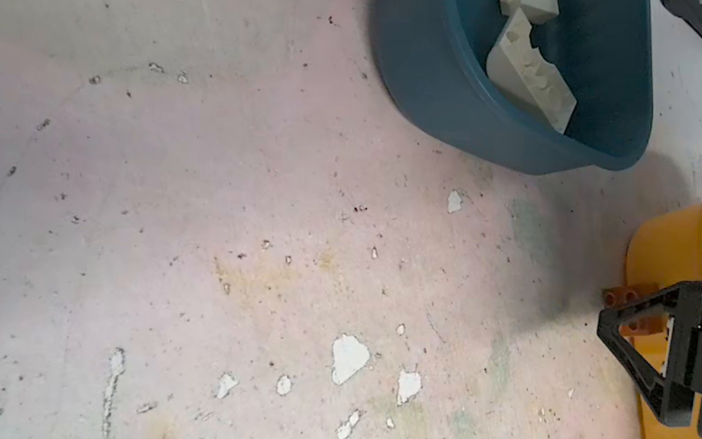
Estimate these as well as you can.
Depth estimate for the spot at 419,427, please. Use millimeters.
Its depth is about 276 mm.
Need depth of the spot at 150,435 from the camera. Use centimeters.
I'd estimate 21.6 cm.
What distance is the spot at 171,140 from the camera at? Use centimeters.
23.8 cm, roughly.
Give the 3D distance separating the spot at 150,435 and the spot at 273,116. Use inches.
They're about 4.9 in apart.
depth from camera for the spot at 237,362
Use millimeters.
I'd say 236 mm.
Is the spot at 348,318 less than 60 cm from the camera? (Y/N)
Y
